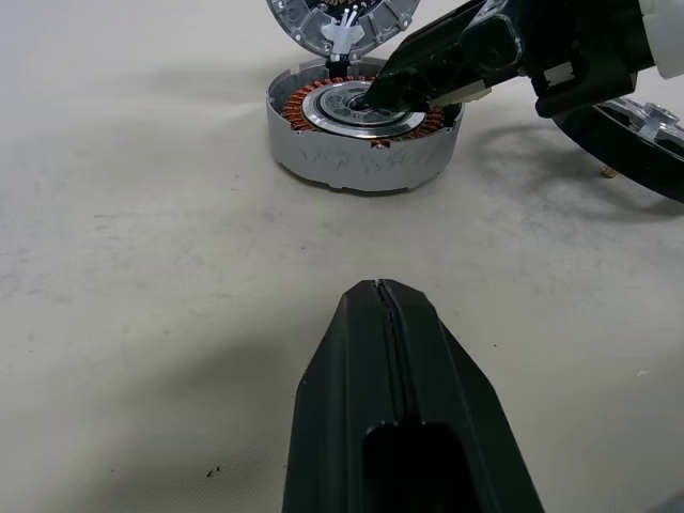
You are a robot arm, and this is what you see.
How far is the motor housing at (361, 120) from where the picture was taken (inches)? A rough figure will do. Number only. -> 8
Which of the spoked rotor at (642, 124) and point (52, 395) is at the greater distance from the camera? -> spoked rotor at (642, 124)
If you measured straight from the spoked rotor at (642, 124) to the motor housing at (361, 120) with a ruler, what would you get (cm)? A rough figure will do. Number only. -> 13
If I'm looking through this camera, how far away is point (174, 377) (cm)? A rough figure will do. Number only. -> 12
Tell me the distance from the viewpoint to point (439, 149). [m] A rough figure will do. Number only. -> 0.18
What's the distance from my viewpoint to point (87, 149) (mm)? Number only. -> 208
